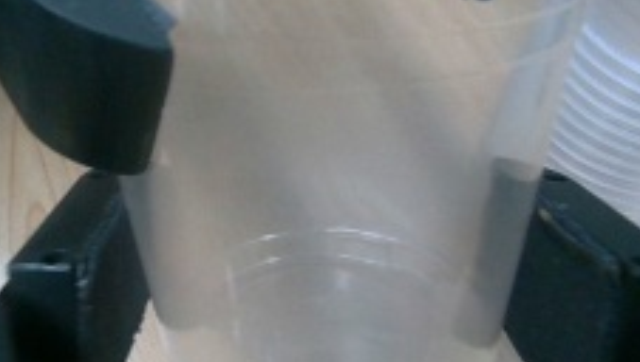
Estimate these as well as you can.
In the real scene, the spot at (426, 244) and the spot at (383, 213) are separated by 0.9 cm, point to point.
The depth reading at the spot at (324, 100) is 7.5 cm.
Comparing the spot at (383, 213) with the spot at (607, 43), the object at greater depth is the spot at (607, 43).
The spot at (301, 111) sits 7.4 cm from the camera.
